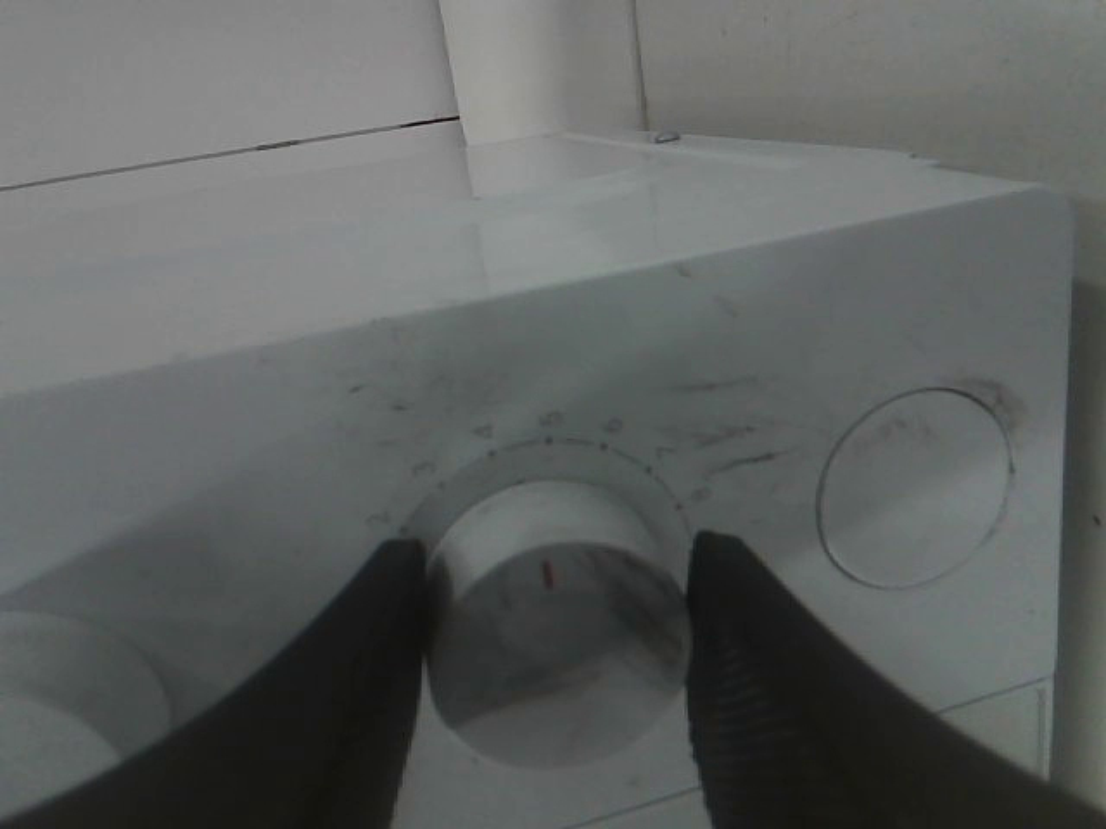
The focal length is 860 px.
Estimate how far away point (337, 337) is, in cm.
11.4
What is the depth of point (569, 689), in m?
0.115
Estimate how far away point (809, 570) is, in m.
0.142
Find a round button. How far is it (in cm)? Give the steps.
Pixel: (916, 479)
Endpoints: (838, 565), (990, 413)
Size in pixels = √((990 - 838)² + (565 - 413)²) = 215 px
True size ≈ 3.5 cm
Distance from the camera = focal length × true size / size in pixels = 860 × 3.5 / 215 = 14.0 cm
